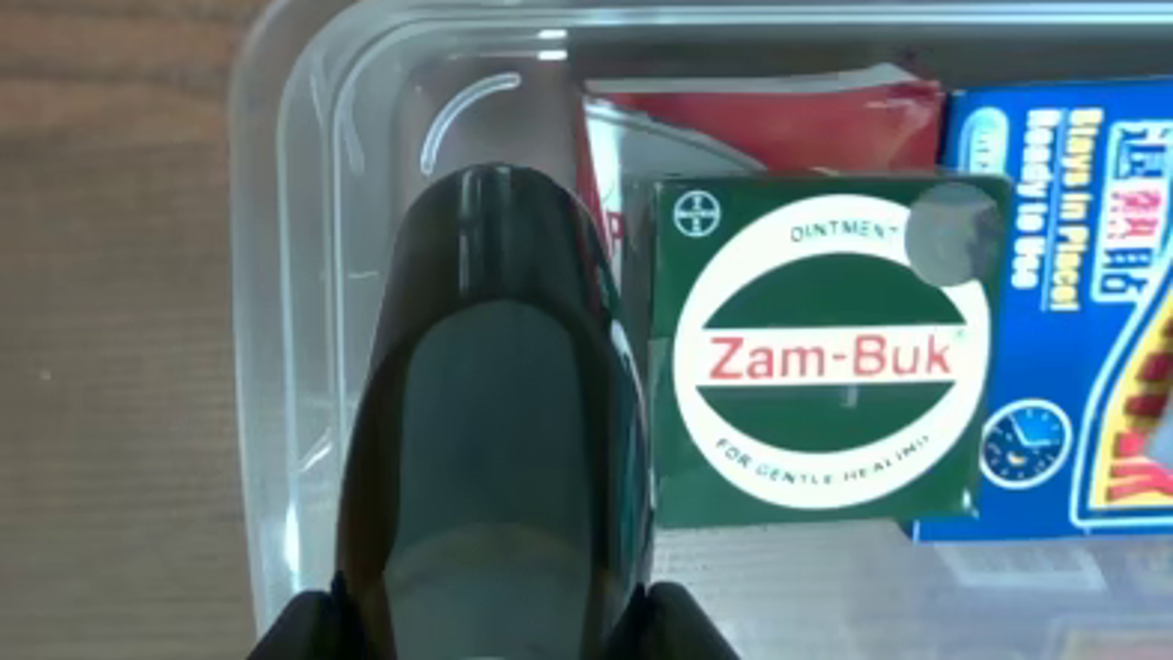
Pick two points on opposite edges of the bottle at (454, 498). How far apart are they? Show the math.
True span ≈ 3.1 cm
Endpoints: (344, 498), (649, 498)
Apparent span = 649 - 344 = 305 px
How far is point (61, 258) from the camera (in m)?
0.24
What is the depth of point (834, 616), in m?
0.25
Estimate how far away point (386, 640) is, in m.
0.08
